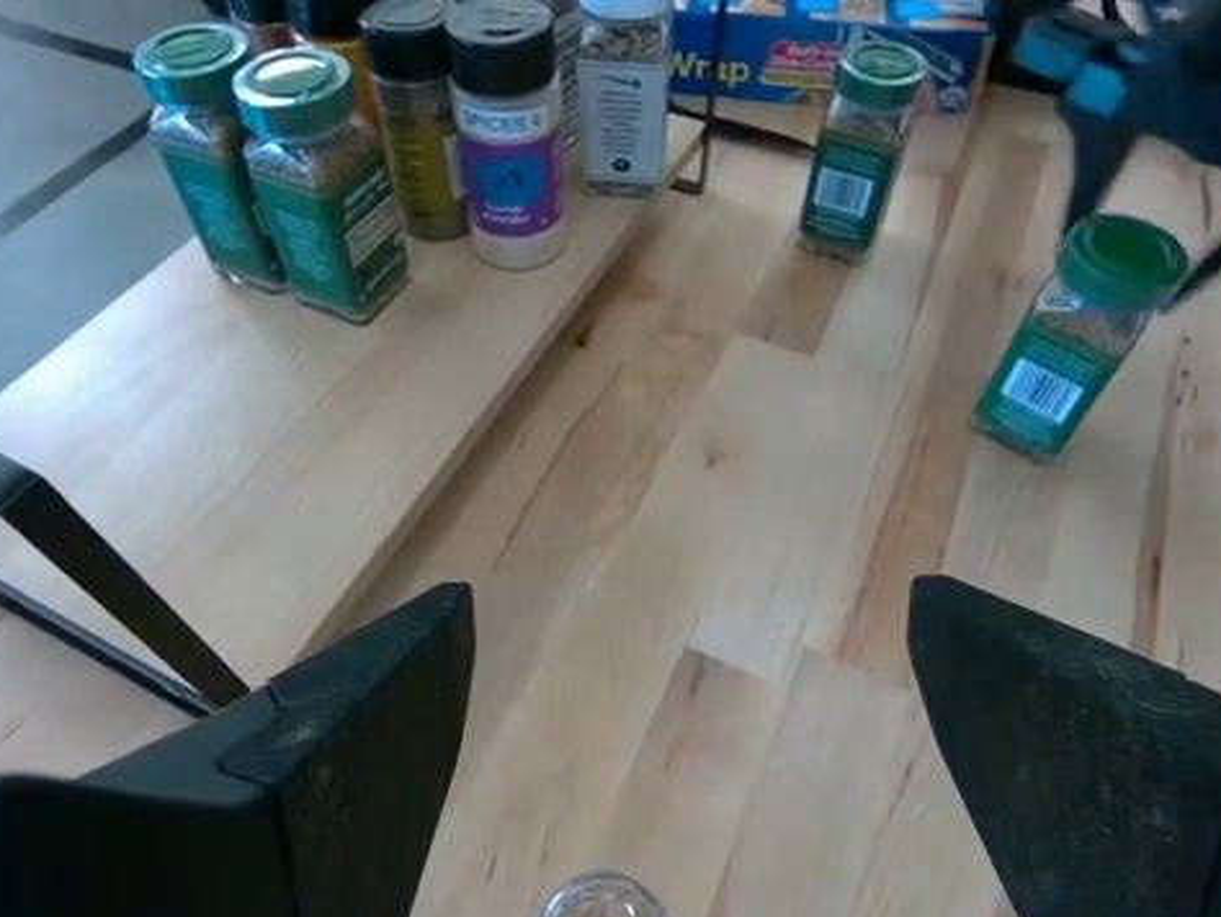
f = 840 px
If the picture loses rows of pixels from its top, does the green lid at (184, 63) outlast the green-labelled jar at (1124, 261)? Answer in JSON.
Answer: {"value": "no"}
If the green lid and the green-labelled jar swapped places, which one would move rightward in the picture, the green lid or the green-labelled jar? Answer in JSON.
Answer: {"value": "the green lid"}
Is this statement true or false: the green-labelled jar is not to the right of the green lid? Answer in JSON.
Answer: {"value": "false"}
